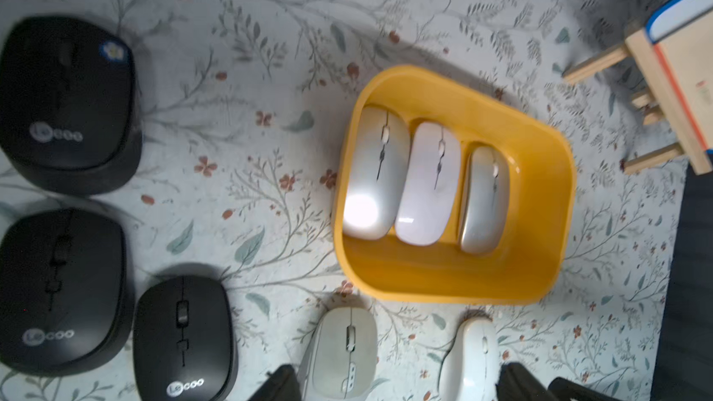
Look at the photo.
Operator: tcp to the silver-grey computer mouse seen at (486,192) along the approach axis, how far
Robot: 20.7 centimeters.
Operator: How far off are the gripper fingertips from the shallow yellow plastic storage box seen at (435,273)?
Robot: 19.0 centimeters.
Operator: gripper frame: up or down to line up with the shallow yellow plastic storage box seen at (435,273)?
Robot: Down.
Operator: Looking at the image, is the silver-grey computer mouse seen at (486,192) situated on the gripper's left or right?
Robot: Right.
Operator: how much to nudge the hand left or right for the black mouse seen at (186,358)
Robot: 14.0 centimeters to the left.
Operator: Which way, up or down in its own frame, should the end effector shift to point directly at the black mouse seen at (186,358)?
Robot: Down.
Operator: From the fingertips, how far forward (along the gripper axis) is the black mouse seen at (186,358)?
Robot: 6.8 centimeters.
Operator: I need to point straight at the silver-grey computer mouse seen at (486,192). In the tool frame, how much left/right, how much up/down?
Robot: 9.2 centimeters to the right, 2.3 centimeters down.
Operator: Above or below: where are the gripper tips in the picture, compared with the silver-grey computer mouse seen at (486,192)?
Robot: Below.
